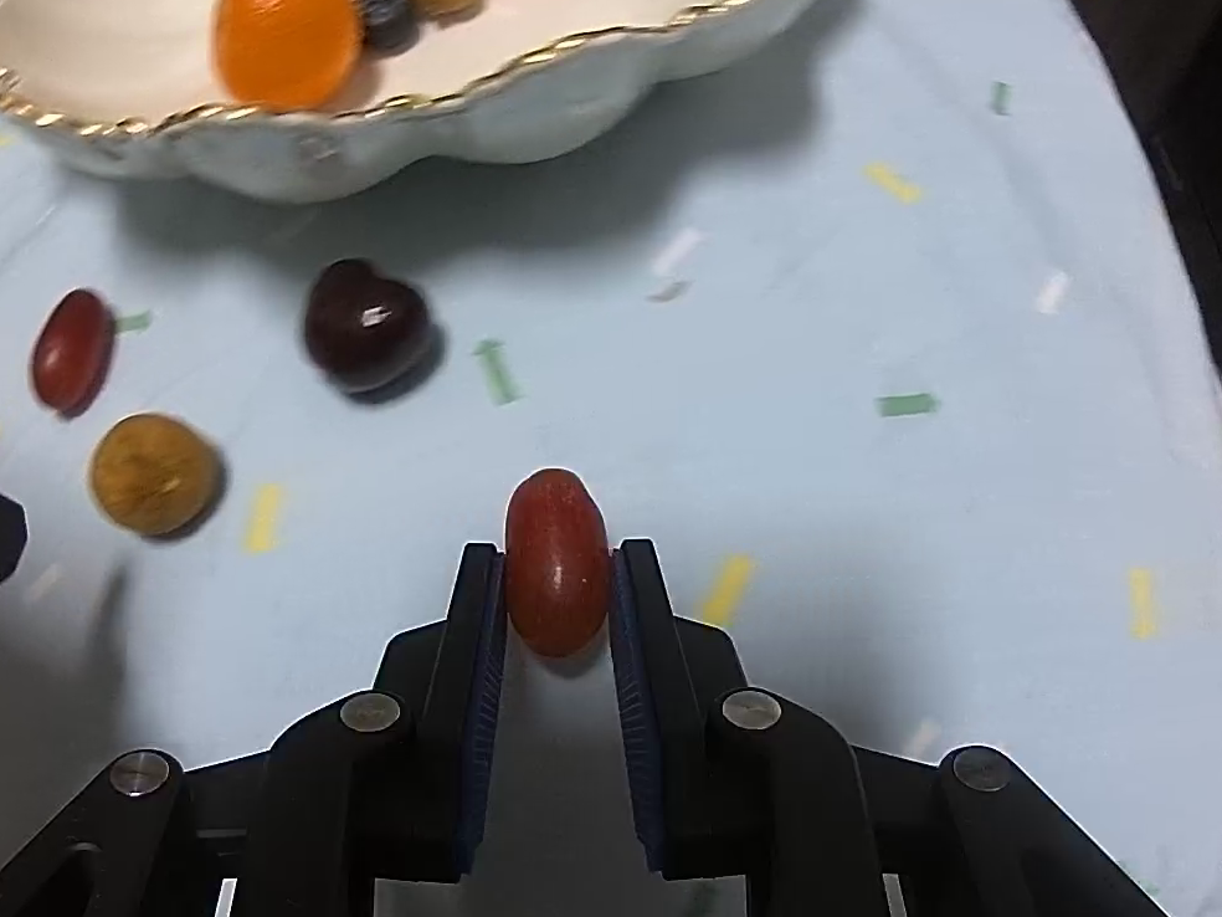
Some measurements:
How much length does the oblong red fruit near (x=554, y=554) have? 31mm
Estimate the oblong red fruit near (x=554, y=554)'s real width, not how big it looks in the image. 16mm
Which is farther from the spot the photo was taken from, the dark cherry near (x=368, y=331) or the dark round fruit near (x=389, y=16)? the dark round fruit
What's the range from the camera to the oblong red fruit near (x=554, y=554)? 115mm
